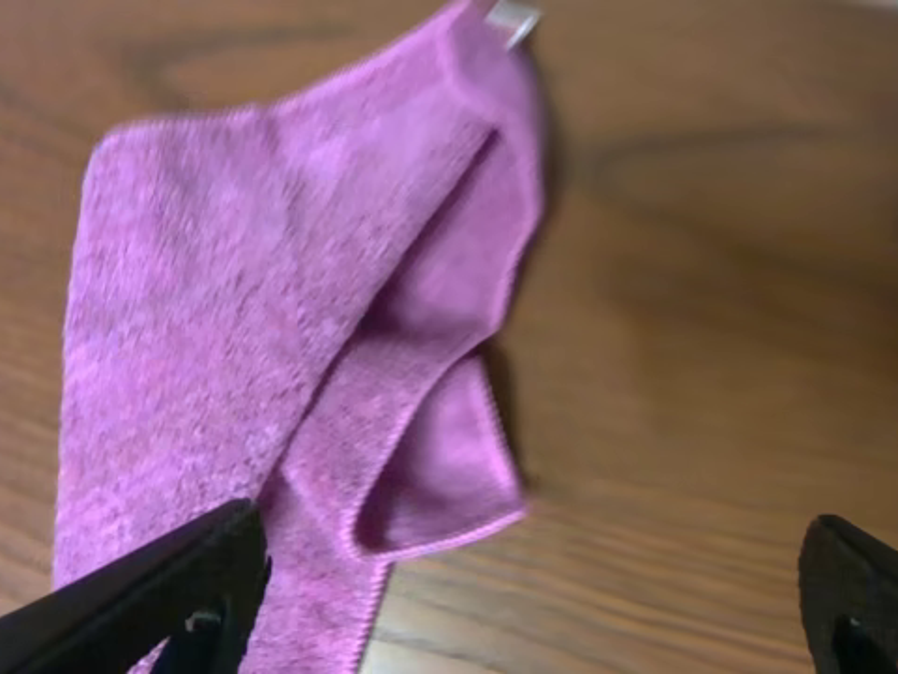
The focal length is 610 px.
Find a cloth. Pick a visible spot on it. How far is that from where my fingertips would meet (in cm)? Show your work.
Where the fingertips would meet: at (529, 557), depth: about 9.5 cm
Cloth: at (305, 225), depth: about 23.1 cm
Ahead = object depth - fingertip depth = 23.1 - 9.5 = 13.6 cm
Right of the fingertips: about -8.6 cm
Down from the fingertips: about -7.6 cm
Total distance = sqrt(ahead^2 + right^2 + down^2) = sqrt(13.6^2 + (-8.6)^2 + (-7.6)^2) = 17.8 cm
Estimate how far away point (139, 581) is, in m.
0.07
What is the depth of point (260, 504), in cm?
22.3
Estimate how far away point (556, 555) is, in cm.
22.2
